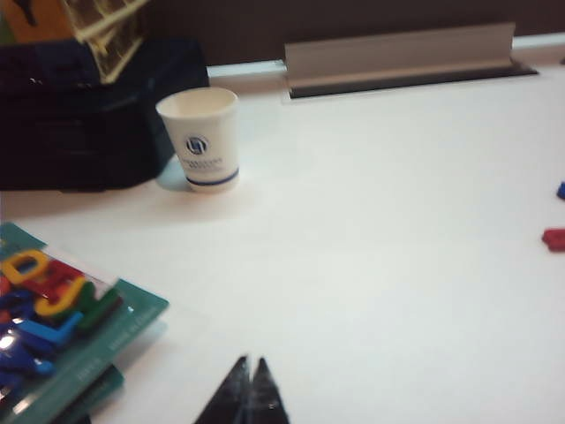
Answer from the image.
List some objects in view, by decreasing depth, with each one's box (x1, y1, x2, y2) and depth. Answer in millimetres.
1. black case: [0, 40, 209, 190]; 388 mm
2. white paper cup: [156, 87, 239, 193]; 348 mm
3. red plastic piece: [21, 260, 82, 303]; 266 mm
4. red plastic piece: [0, 276, 11, 296]; 256 mm
5. blue plastic piece: [0, 290, 34, 329]; 247 mm
6. red plastic piece: [0, 310, 11, 323]; 237 mm
7. colorful plastic letter pack: [0, 223, 168, 423]; 231 mm
8. blue plastic piece: [0, 321, 15, 335]; 228 mm
9. blue plastic piece: [17, 312, 84, 346]; 222 mm
10. blue plastic piece: [8, 330, 56, 358]; 219 mm
11. blue plastic piece: [0, 337, 54, 375]; 213 mm
12. blue plastic piece: [0, 371, 22, 390]; 209 mm

